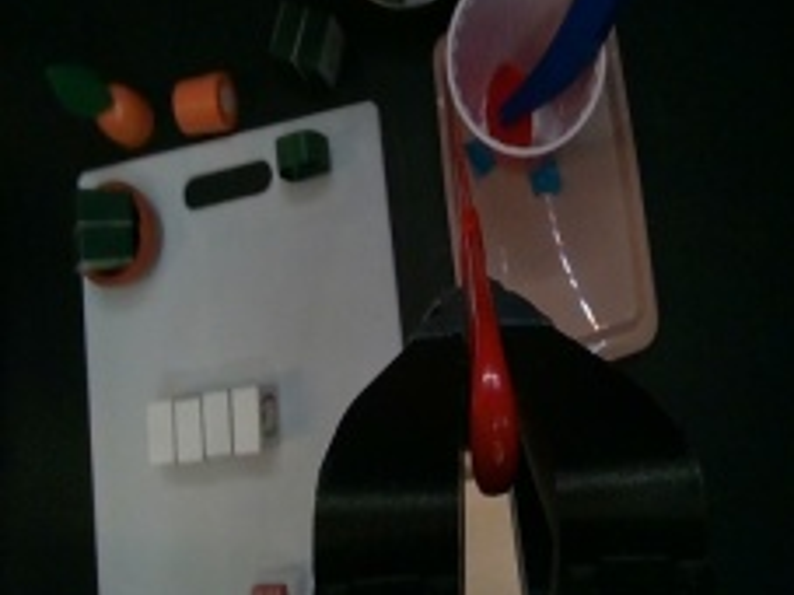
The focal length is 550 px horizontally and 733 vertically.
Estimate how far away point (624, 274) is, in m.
0.435
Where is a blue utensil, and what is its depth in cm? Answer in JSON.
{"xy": [589, 19], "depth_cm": 32.8}
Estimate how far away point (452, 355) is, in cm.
10.3
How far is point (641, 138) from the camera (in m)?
0.449
